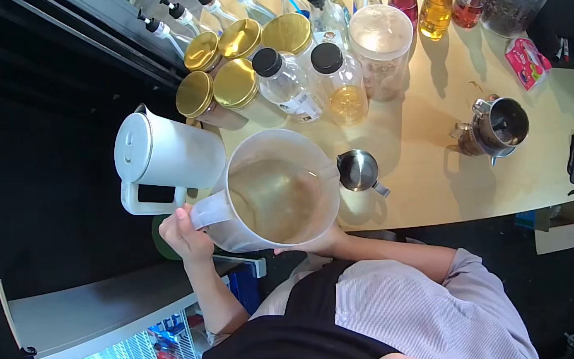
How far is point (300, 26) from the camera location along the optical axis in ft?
1.21

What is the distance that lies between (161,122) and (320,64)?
310 millimetres

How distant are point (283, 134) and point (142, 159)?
25.4 centimetres

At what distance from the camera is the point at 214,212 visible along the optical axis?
28.2 centimetres

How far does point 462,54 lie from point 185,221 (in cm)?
61.6

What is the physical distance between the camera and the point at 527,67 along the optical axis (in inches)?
12.41

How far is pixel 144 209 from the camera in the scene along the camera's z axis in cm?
42.8

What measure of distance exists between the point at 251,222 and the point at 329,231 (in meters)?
0.16

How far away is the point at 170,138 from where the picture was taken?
0.44m

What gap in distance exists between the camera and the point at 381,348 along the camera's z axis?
0.19m

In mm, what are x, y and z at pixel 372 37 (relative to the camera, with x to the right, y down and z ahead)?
(108, -189, 287)

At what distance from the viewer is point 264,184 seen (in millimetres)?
473

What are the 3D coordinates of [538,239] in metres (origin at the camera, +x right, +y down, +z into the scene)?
(1.260, 0.348, 0.795)

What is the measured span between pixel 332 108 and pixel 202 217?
0.34 meters

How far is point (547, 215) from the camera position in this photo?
0.75 m

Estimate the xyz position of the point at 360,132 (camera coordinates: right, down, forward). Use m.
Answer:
(0.148, -0.096, 0.495)

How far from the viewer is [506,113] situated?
282 millimetres

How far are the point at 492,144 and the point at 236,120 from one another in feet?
1.65
